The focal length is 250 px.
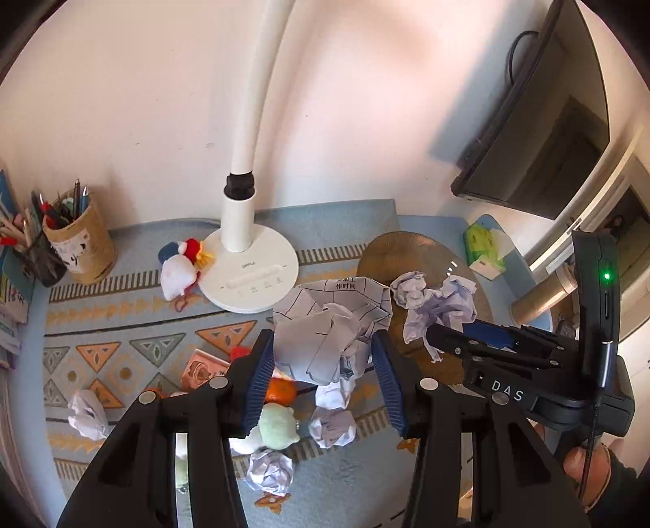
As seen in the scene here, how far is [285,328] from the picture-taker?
0.116 m

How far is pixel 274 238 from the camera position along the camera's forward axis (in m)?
0.397

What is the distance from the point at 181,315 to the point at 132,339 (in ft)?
0.270

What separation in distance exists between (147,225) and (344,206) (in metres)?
0.368

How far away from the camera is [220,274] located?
1.089 feet

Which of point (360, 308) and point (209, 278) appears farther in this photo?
point (209, 278)

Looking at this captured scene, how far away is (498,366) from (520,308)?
1.755ft

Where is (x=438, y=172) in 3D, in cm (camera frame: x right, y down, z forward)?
(25.7, -21.8, 48.0)

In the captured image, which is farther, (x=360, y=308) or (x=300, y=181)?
(x=300, y=181)

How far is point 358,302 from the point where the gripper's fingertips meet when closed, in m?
0.029

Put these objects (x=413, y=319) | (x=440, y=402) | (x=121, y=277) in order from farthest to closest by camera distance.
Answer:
(x=121, y=277)
(x=413, y=319)
(x=440, y=402)

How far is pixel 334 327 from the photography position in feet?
0.367

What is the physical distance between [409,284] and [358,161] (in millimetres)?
224

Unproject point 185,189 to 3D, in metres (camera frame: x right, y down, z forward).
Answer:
(-0.207, -0.124, 0.322)

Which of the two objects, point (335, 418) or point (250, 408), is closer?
point (250, 408)

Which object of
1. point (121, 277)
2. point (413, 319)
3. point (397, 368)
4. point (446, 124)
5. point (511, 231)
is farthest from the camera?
point (511, 231)

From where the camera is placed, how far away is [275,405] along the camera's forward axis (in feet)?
0.788

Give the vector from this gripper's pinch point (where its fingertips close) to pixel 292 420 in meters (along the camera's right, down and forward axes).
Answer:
(-0.032, 0.125, 0.100)

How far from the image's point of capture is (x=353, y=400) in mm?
298

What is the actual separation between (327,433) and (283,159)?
14.63 inches

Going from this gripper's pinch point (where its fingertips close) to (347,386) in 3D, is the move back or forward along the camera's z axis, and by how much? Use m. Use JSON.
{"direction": "forward", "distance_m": 0.120}

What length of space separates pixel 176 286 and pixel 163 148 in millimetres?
188

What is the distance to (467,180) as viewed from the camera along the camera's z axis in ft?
1.189

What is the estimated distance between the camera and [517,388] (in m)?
0.089

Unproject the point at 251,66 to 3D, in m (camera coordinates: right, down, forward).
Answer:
(-0.063, -0.183, 0.162)

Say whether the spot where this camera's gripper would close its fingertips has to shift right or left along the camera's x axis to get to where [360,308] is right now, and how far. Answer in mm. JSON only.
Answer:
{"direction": "right", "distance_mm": 22}

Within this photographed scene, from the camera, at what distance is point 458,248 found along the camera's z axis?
0.576 metres
